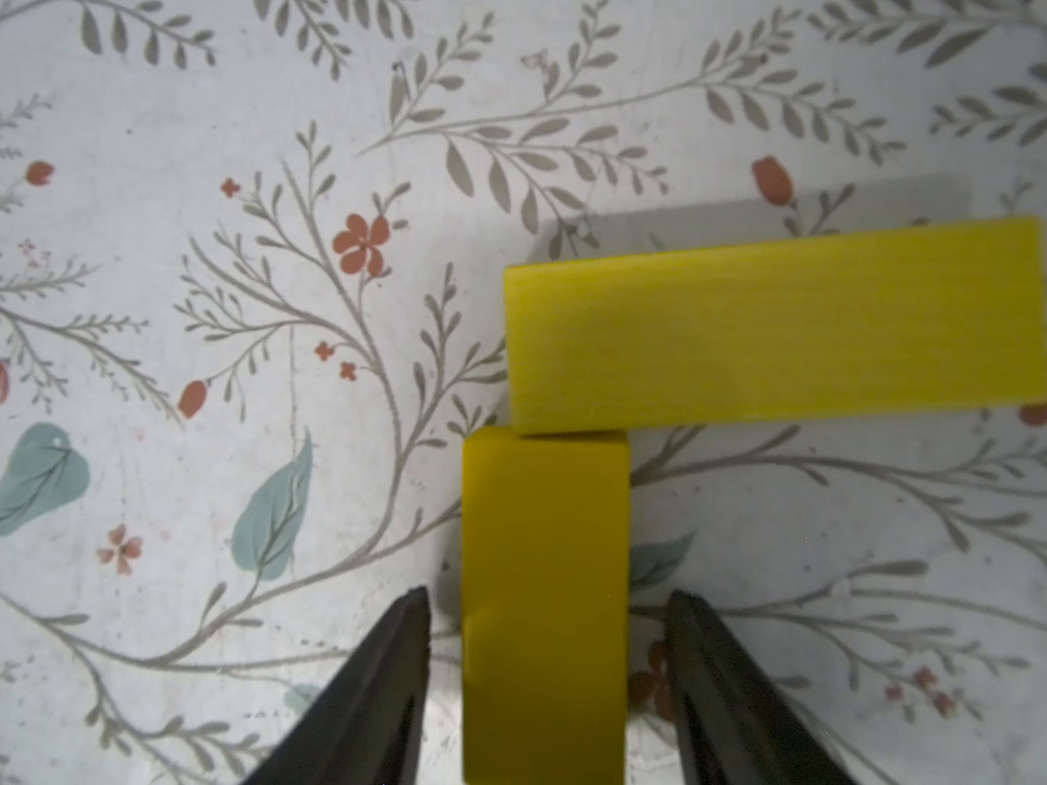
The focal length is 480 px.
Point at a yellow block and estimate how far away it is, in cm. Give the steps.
Pixel: (545, 523)
Edge pixels: (461, 606), (628, 606)
Size in the image = 628 - 461 = 167 px
Physical size: about 3.0 cm
Distance from the camera = focal length * physical size / size in the image = 480 * 3.0 / 167 = 8.6 cm
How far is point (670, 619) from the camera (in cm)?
9.6
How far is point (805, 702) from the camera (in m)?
0.096
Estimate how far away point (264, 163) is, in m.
0.105
